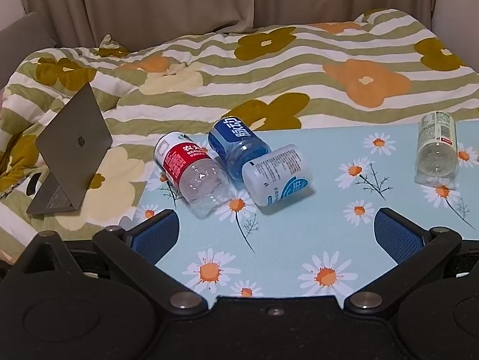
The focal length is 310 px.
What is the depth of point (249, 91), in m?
0.944
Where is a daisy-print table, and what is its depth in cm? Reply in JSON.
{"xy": [323, 239], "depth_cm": 34.0}
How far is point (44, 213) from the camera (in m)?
0.599
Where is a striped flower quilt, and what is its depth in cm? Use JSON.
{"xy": [282, 71], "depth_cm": 96.9}
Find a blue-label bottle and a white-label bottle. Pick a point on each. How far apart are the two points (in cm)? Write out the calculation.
Blue-label bottle: pixel (239, 145), depth ~ 39.1 cm
White-label bottle: pixel (278, 180), depth ~ 35.5 cm
Gap across the image ~ 6.4 cm
Depth gap = 39.1 - 35.5 = 3.6 cm
Total distance = sqrt(gap across the image**2 + depth gap**2) = sqrt(6.4**2 + 3.6**2) = 7.3 cm
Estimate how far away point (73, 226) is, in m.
0.591
